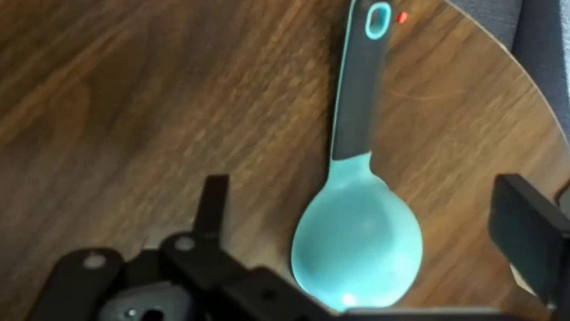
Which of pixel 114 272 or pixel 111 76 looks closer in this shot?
pixel 114 272

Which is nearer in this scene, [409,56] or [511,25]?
[409,56]

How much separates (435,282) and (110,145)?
0.223 m

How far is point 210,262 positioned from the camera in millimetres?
111

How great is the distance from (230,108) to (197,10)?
0.040m

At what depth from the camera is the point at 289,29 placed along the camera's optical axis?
198 millimetres

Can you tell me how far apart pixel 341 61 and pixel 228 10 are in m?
0.057

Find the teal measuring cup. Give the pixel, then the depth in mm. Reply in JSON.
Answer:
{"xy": [355, 238], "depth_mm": 226}

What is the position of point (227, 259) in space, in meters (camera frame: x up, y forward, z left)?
(-0.021, 0.111, 0.012)

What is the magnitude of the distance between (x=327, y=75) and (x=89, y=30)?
9.9 centimetres

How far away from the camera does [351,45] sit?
0.205 metres

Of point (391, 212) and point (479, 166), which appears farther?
point (479, 166)

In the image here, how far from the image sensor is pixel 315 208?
0.238 metres

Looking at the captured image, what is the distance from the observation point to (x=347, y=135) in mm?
234

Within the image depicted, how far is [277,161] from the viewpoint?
22.1cm

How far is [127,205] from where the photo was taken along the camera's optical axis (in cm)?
19.0

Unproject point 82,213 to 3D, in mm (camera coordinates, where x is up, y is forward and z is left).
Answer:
(-19, 182, 71)

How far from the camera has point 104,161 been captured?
7.02 inches
